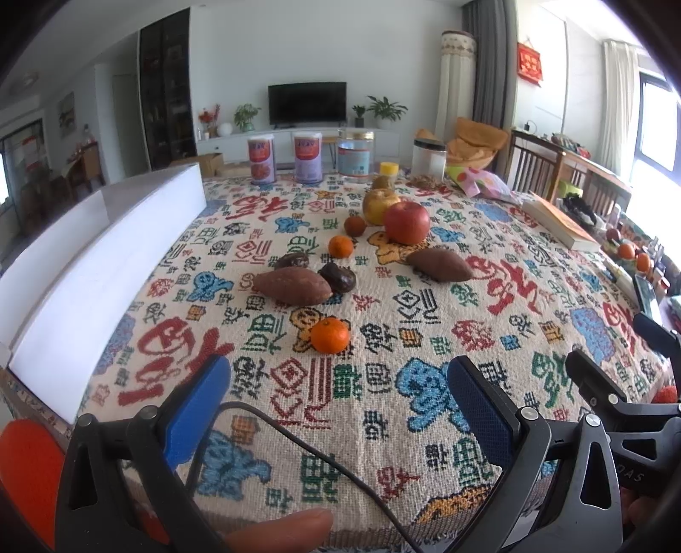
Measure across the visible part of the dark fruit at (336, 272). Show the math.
Real size: about 3.8 cm
Endpoints: (328, 262), (350, 290)
Apparent size = sqrt((350 - 328)^2 + (290 - 262)^2) = 36 px
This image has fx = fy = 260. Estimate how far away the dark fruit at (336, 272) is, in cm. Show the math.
Depth = focal length * real size / apparent size = 260 * 3.8 / 36 = 27.4 cm
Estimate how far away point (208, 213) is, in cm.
47.1
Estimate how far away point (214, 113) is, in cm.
243.7
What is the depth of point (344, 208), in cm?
46.9
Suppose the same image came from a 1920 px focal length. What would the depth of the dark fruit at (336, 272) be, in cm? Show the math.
Depth = focal length * real size / apparent size = 1920 * 3.8 / 36 = 202.7 cm
